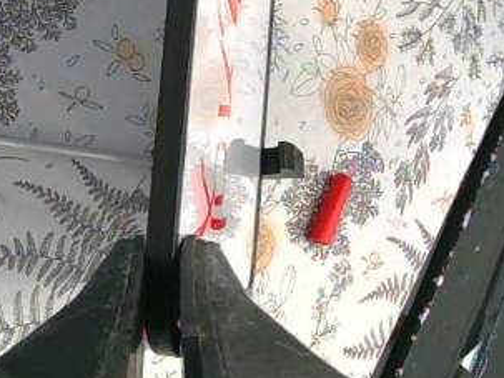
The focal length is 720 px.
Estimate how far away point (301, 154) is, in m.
0.353
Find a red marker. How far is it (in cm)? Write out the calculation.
Pixel: (321, 233)
Opposite edges: (318, 242), (342, 173)
Size in pixels = √((342 - 318)² + (242 - 173)²) = 73 px
Physical size ≈ 4.1 cm
Depth = focal length · physical size / size in pixels = 720 · 4.1 / 73 = 40.4 cm
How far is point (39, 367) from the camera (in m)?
0.079
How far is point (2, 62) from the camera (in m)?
0.299
